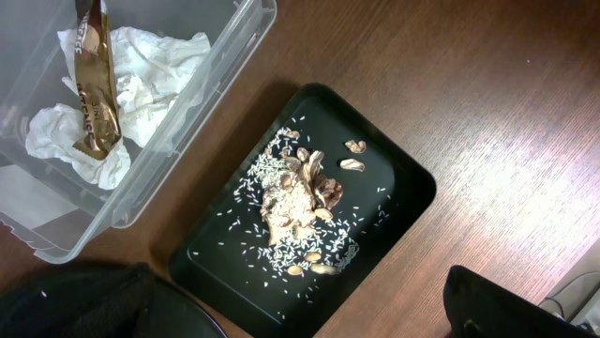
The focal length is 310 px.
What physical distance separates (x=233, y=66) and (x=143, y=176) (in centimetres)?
16.1

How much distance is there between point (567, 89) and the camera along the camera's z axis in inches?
13.87

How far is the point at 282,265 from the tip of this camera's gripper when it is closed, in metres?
0.294

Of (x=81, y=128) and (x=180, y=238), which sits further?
(x=180, y=238)

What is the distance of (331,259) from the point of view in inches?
14.77

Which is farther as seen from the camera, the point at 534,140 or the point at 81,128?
the point at 534,140

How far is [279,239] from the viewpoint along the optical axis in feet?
1.213

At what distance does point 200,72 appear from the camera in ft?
0.817

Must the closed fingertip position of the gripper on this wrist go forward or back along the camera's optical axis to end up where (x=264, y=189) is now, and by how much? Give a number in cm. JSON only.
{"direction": "forward", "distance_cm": 26.5}

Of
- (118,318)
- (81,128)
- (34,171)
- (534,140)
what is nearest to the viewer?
(118,318)

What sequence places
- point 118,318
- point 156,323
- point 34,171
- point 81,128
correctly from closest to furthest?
point 118,318
point 81,128
point 34,171
point 156,323

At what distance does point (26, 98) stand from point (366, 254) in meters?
0.435

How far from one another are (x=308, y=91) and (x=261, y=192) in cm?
12.9

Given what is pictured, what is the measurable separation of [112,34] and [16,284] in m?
0.333

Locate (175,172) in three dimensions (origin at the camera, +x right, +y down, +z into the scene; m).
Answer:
(-0.144, 0.005, 0.361)

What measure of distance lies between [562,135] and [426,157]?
6.53 inches

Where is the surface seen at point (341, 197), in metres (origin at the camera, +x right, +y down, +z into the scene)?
(0.053, 0.035, 0.364)

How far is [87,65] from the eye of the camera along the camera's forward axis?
0.962ft

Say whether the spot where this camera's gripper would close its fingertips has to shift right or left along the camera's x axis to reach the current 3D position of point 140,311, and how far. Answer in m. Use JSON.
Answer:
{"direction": "left", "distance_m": 0.045}

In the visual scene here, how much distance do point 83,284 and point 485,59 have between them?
552 mm

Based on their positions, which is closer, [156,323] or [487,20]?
[487,20]

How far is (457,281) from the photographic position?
87mm

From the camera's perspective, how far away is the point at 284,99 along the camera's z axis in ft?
1.150

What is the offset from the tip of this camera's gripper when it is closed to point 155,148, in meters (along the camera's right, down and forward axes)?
(-0.127, -0.052, 0.176)

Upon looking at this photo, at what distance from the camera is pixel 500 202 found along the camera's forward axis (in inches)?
14.66

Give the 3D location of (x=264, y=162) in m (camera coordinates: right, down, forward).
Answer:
(-0.038, -0.006, 0.356)

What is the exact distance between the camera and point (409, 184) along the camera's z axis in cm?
36.2
